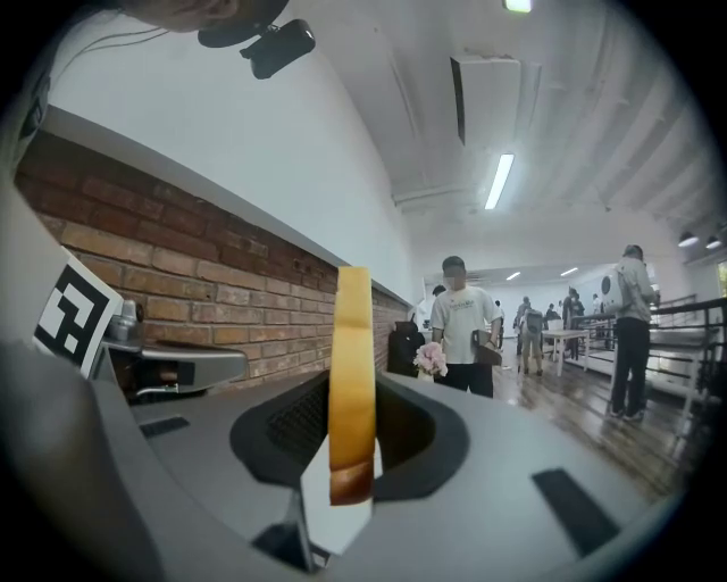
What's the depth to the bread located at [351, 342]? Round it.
9 cm.
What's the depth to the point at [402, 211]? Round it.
279 cm.
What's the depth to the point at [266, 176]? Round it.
41 cm.
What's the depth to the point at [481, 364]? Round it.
105 cm.
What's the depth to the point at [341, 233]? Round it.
80 cm.
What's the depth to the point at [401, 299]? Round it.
219 cm.
